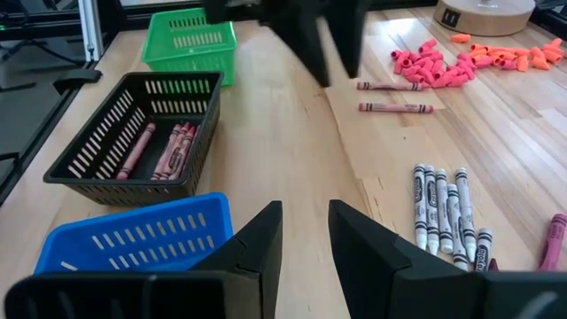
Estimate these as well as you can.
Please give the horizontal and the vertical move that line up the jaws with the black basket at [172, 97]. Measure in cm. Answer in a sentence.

Move 13.6 cm left and 0.8 cm up.

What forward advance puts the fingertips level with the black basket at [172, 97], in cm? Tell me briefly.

Looks like 23.6 cm.

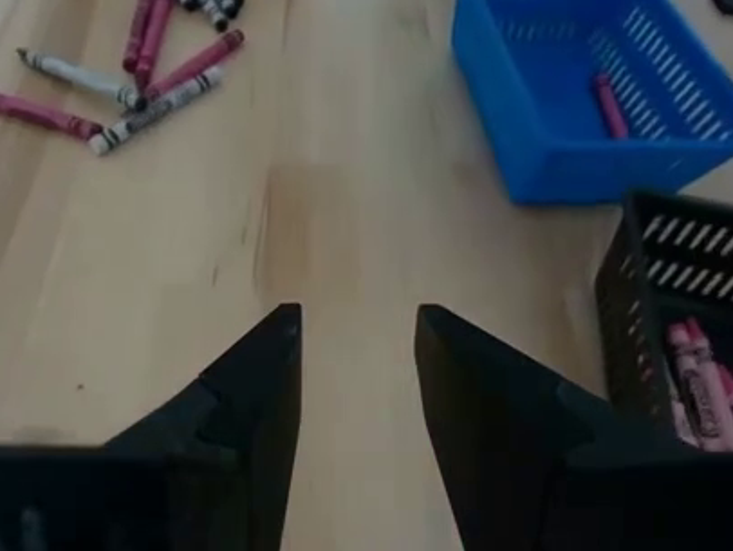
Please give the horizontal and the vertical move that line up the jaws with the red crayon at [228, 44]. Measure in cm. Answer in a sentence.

Move 5.9 cm left and 4.2 cm up.

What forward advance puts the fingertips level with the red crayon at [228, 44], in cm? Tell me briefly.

Looks like 25.8 cm.

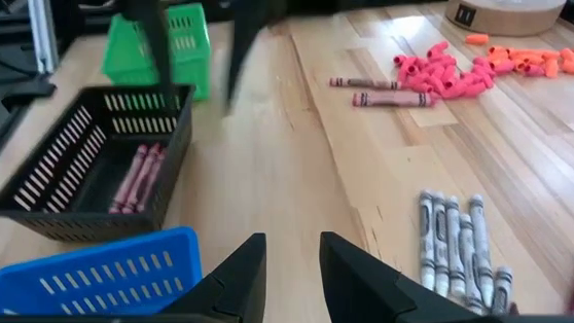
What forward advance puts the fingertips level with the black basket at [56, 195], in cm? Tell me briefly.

Looks like 15.1 cm.

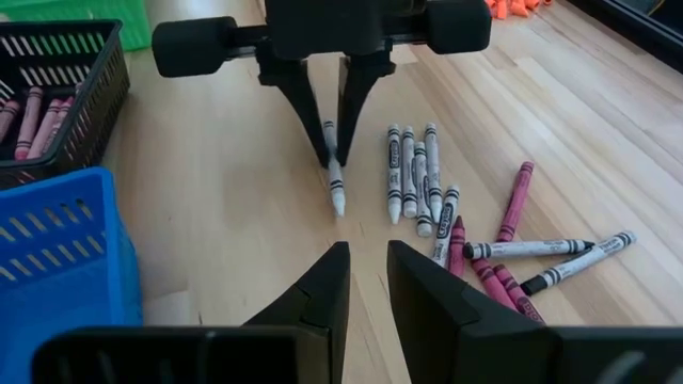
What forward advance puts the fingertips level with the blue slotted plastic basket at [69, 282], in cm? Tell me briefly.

Looks like 6.4 cm.

